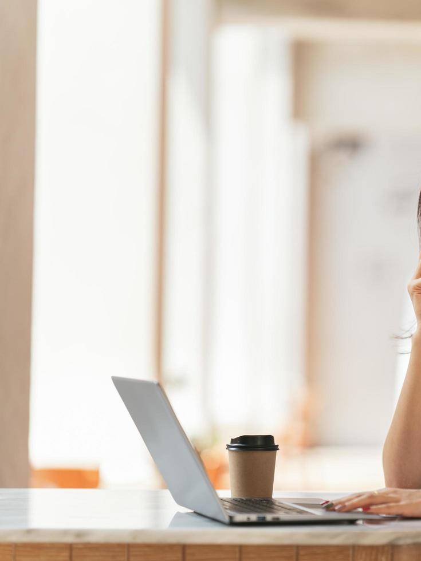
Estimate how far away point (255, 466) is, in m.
4.678
